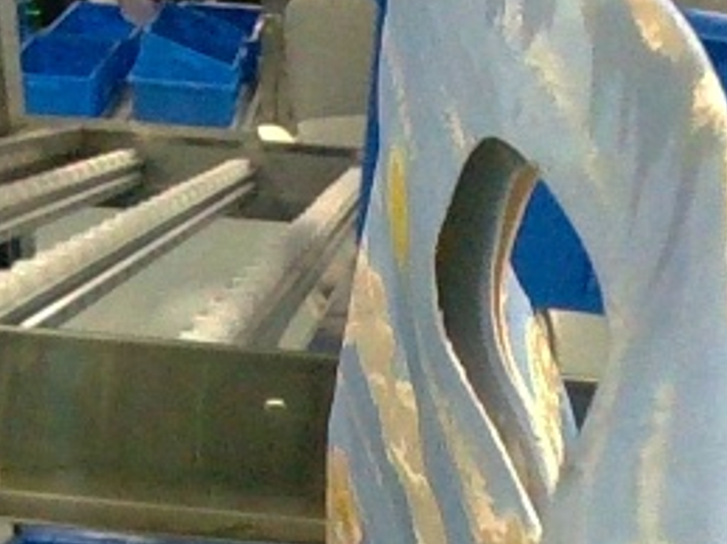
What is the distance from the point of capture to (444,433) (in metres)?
0.108

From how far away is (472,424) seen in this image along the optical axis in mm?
102

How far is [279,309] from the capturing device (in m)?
0.766

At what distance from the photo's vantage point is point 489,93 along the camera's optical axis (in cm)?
9.2

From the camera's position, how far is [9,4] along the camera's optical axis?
4.062 feet

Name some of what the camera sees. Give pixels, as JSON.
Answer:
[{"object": "flower gift bag", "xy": [596, 405]}]

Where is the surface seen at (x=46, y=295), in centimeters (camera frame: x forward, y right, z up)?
(79.3, -21.8, -1.8)

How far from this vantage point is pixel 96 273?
87.1cm

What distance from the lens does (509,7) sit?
8.7cm

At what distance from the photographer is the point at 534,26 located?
0.272ft

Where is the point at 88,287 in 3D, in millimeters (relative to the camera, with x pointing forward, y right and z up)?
(837, -200, -13)
